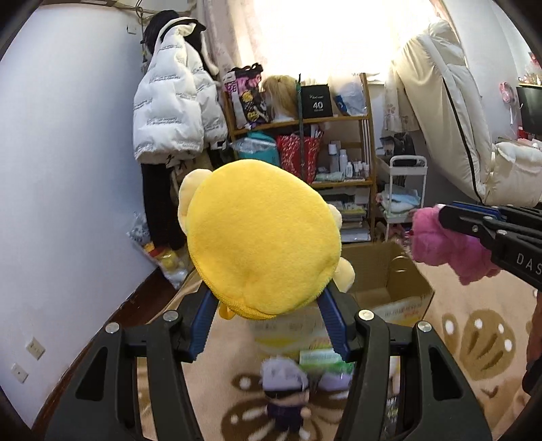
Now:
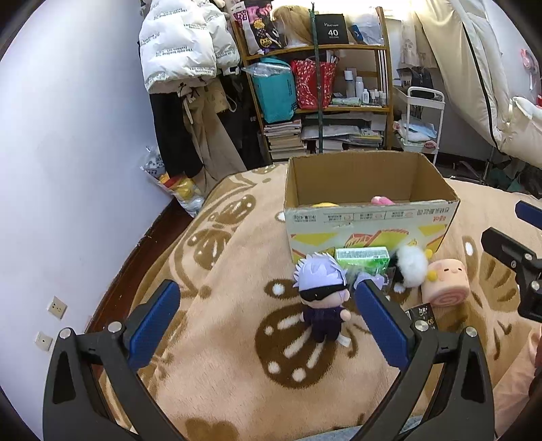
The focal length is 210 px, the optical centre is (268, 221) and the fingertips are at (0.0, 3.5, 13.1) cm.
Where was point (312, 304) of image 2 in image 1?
[275, 401]
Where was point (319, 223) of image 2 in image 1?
[280, 331]
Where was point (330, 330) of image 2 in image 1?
[291, 424]
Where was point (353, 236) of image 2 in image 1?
[317, 340]
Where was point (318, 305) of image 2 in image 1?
[280, 403]
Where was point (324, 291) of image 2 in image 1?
[284, 393]
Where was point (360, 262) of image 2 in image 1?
[324, 364]
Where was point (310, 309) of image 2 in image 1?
[272, 405]
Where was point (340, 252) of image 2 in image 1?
[304, 355]
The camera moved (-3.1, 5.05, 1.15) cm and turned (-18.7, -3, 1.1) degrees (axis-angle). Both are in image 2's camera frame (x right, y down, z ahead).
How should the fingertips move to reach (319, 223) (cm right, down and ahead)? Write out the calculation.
Match in image 1: (280, 331)
Lens distortion: too large to triangulate
Estimated depth: about 24.6 cm
Right of the camera = (x - centre x) * depth / focal length = (319 - 268) * 24.6 / 210 = 6.0 cm
Down from the camera = (y - centre y) * depth / focal length = (223 - 221) * 24.6 / 210 = 0.2 cm
Offset = (right, down, depth) - fingertips = (6.0, 0.2, 24.6) - (0.0, 3.5, 13.1) = (6.0, -3.3, 11.5) cm
Would the fingertips close on that exact spot? no
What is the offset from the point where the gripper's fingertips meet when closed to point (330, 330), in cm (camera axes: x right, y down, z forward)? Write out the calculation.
Match in image 1: (291, 424)
Lens distortion: large, but it has little effect on this depth
Corrected for the turn = (291, 424) rotated by (18.7, 3, -1.1) degrees = (299, 321)
Shift in x = 299 - 330 = -31 px
Pixels from centre = 299 - 268 = 31 px
Depth = (focal length * move right - pixels from centre * move ahead) / shift = (210 * (-3.1) - 31 * 1.15) / (-31) = (-651 - 35.65) / (-31) = -686.65 / (-31) = 22.1 cm
Right of the camera: about 7.5 cm
Down from the camera: about 13.2 cm
Offset = (right, down, depth) - fingertips = (7.5, 13.2, 22.1) - (0.0, 3.5, 13.1) = (7.5, 9.7, 9.0) cm
Would the fingertips close on that exact spot? no
